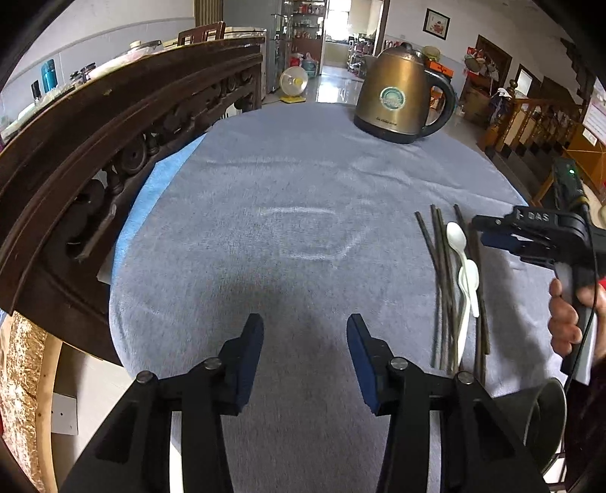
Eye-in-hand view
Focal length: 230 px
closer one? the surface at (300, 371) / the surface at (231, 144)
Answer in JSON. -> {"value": "surface at (300, 371)"}
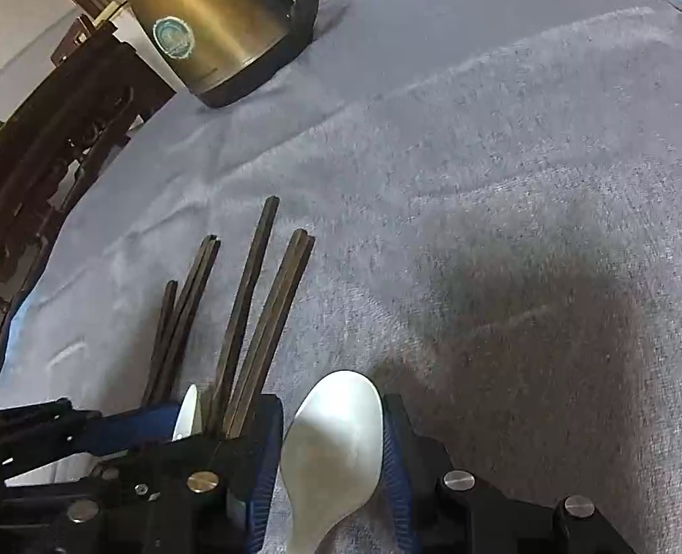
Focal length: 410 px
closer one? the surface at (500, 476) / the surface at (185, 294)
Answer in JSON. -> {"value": "surface at (500, 476)"}
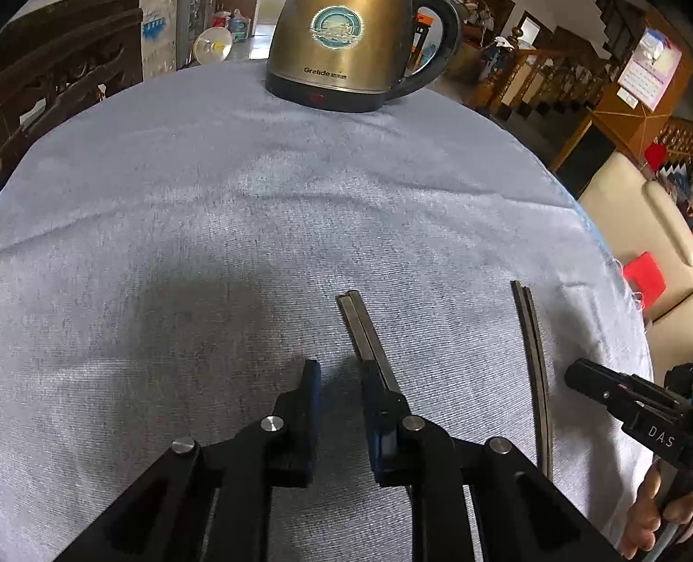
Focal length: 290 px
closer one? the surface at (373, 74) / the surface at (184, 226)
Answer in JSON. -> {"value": "surface at (184, 226)"}
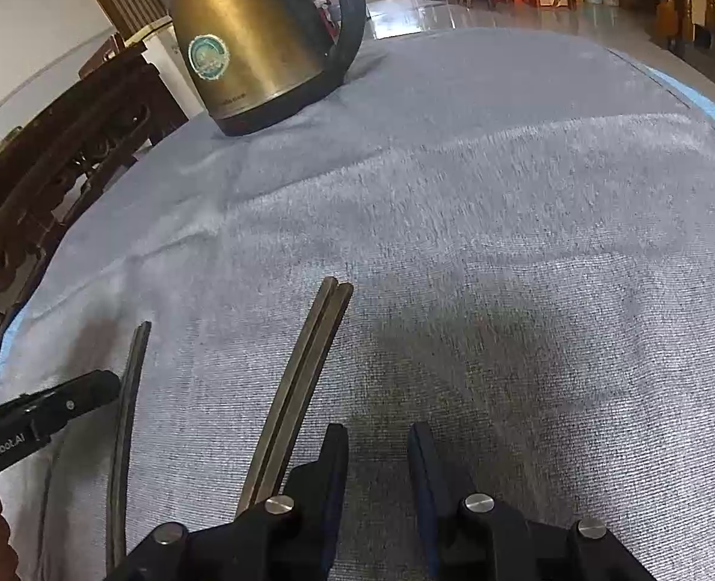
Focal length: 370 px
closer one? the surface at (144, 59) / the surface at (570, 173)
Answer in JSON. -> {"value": "surface at (570, 173)"}
